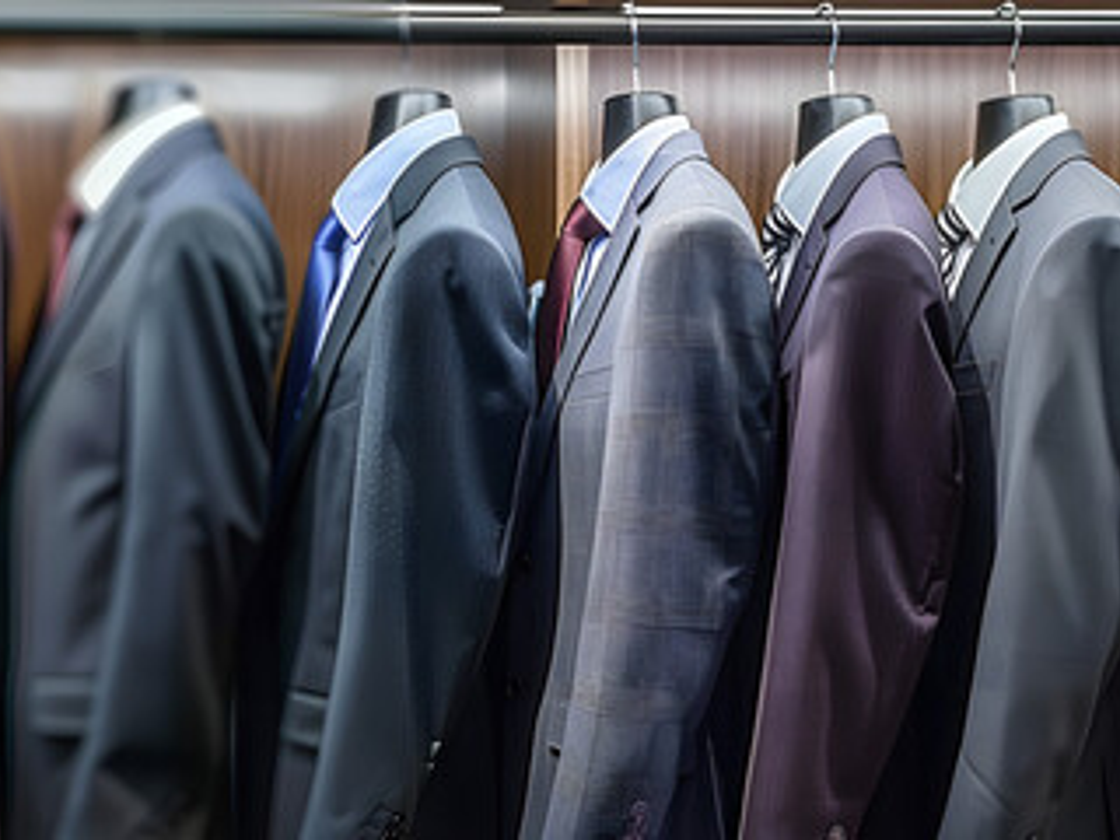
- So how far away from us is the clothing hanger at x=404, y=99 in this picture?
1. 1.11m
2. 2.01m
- 2
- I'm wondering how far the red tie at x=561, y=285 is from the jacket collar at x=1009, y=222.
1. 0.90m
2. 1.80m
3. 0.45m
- 3
